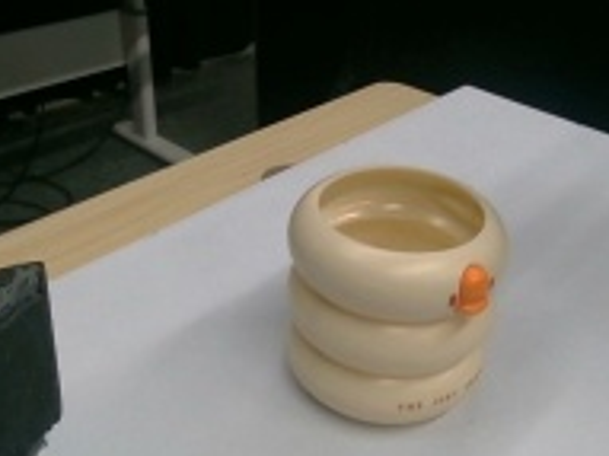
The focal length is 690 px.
When you look at this picture and think about how far things are from the camera, which would you say is nearer, point (103,393) or point (352,279)? Answer in a sentence. Answer: Point (352,279) is closer.
What's the depth of point (345,435) in this frame, in cm? Answer in a sentence. Answer: That's 33.2 cm.
Give me the depth of point (339,192). Report lengths in cm. Answer in a sentence. Answer: It's roughly 35.0 cm from the lens.
How far is point (505,387) from where the picture was taken, in cm? Answer in a sentence. Answer: The camera is 36.2 cm from point (505,387).
